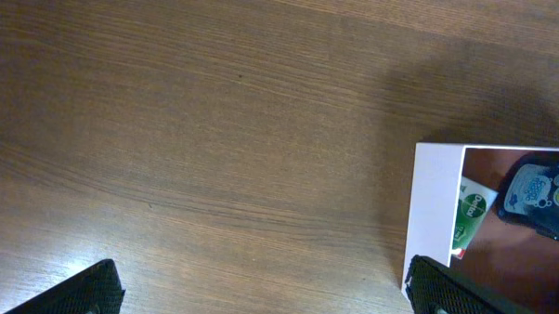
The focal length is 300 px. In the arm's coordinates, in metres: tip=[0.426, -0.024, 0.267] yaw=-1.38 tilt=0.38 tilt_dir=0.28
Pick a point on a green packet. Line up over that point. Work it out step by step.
Green packet: pixel (476, 195)
Going straight down, the gripper lands at: (276, 177)
Gap right in the image ≈ 0.225 m
Gap up in the image ≈ -0.013 m
Image right, in the arm's axes = (cos(yaw), sin(yaw)) = (cos(-1.38), sin(-1.38)) = (0.190, -0.982)
Image up, in the arm's axes = (-sin(yaw), cos(yaw)) = (0.982, 0.190)
Move = gap right · image right + gap up · image up = 0.225 · (0.190, -0.982) + (-0.013) · (0.982, 0.190) = (0.030, -0.223) m
New position = tip + move = (0.426, -0.024) + (0.030, -0.223) = (0.456, -0.247) m
Distance to move = √(0.030² + (-0.223)²) = 0.225 m
Already lined up (within 0.02 m)? 0.225 ≥ 0.02, so no
